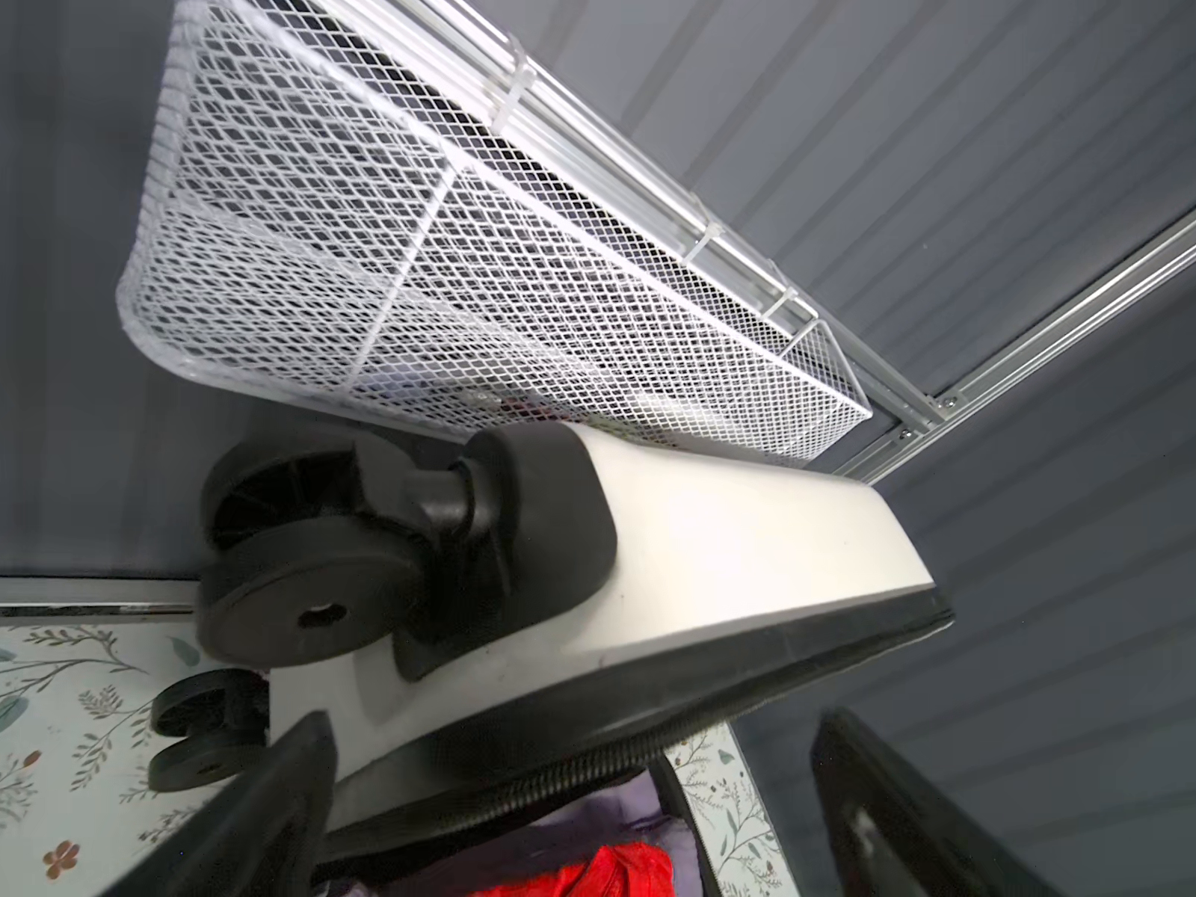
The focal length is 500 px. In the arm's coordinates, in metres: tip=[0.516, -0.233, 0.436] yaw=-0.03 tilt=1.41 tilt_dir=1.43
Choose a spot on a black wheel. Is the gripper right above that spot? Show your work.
Black wheel: at (316, 587)
Going straight down, the gripper lands at: (418, 846)
Error right in the image ≈ -0.049 m
Error up in the image ≈ 0.037 m
Image right, in the arm's axes = (cos(yaw), sin(yaw)) = (cos(-0.03), sin(-0.03)) = (1.000, -0.030)
Image up, in the arm's axes = (-sin(yaw), cos(yaw)) = (0.030, 1.000)
Move = error right × image right + error up × image up = -0.049 × (1.000, -0.030) + 0.037 × (0.030, 1.000) = (-0.048, 0.038) m
Target = tip + move = (0.516, -0.233) + (-0.048, 0.038) = (0.468, -0.195) m
Length of the move = √((-0.048)² + 0.038²) = 0.061 m
Lined up (within 0.02 m)? 0.061 ≥ 0.02, so no
